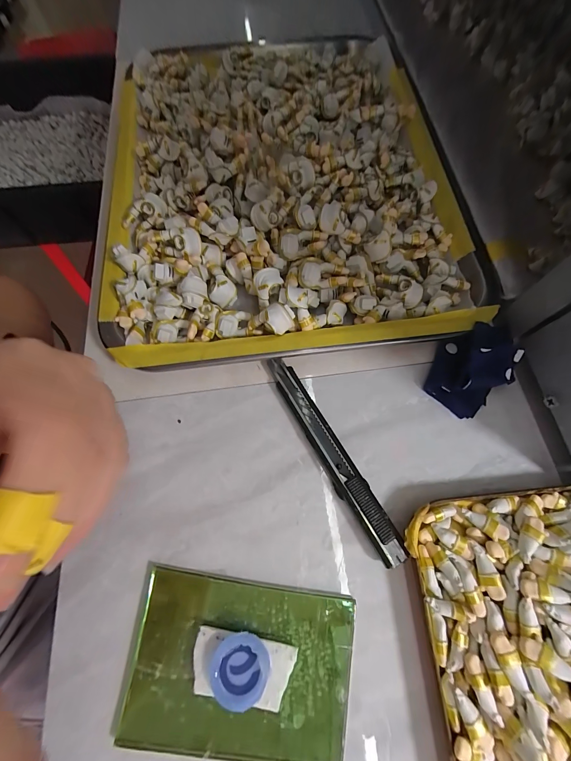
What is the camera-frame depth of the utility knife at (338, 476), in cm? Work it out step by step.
Opposite edges: (268, 360), (401, 563)
Real size across the view ≈ 14.4 cm
Size in pixels = √((401 - 268)² + (563 - 360)²) = 243 px
Focal length ≈ 300 px
Depth = focal length × real size / size in pixels = 300 × 14.4 / 243 = 17.8 cm
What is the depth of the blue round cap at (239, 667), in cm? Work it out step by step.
Opposite edges: (240, 631), (240, 712)
Real size across the view ≈ 3.8 cm
Size in pixels = 712 - 631 = 81 px
Depth = focal length × real size / size in pixels = 300 × 3.8 / 81 = 14.1 cm
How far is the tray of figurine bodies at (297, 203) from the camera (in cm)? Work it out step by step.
Opposite edges: (99, 303), (496, 305)
Real size across the view ≈ 32.3 cm
Size in pixels = √((496 - 99)² + (305 - 303)²) = 397 px
Depth = focal length × real size / size in pixels = 300 × 32.3 / 397 = 24.4 cm
